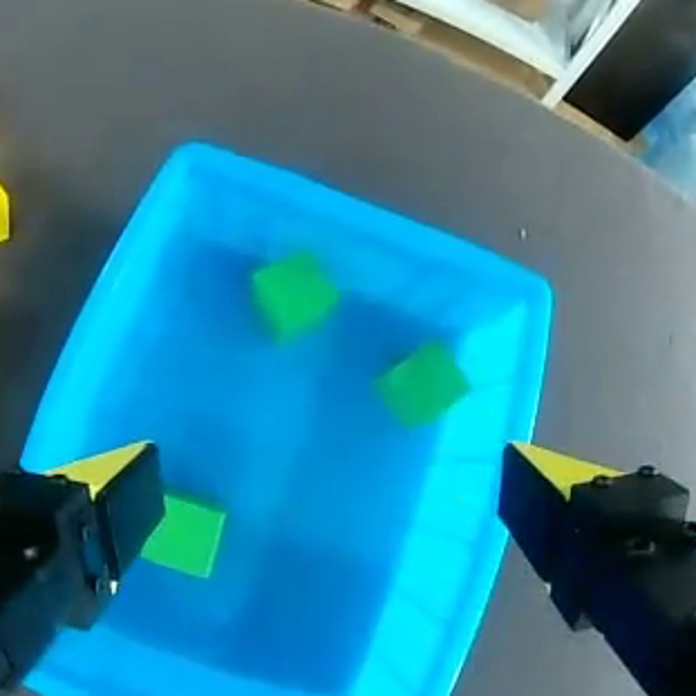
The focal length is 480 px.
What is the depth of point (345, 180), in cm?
27.3
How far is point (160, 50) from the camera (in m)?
0.283
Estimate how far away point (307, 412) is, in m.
0.217
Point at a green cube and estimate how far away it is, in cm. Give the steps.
Position in the image: (426, 383)
Edges: (392, 408), (456, 363)
Apparent span = √((456 - 392)² + (408 - 363)²) = 78 px
Actual span ≈ 3.5 cm
Distance = focal length × actual span / apparent span = 480 × 3.5 / 78 = 21.5 cm
